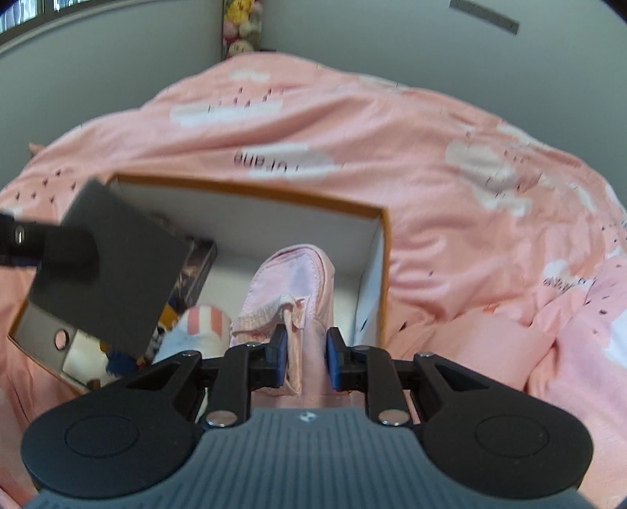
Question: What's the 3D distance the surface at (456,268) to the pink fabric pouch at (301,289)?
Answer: Estimated: 273 mm.

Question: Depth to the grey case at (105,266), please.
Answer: Looks like 123 mm.

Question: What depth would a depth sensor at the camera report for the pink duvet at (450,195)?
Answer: 379 mm.

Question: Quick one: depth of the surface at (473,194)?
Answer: Maybe 416 mm.

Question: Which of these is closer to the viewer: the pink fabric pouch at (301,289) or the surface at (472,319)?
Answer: The pink fabric pouch at (301,289) is closest.

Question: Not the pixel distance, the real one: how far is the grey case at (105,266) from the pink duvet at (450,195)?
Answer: approx 411 mm

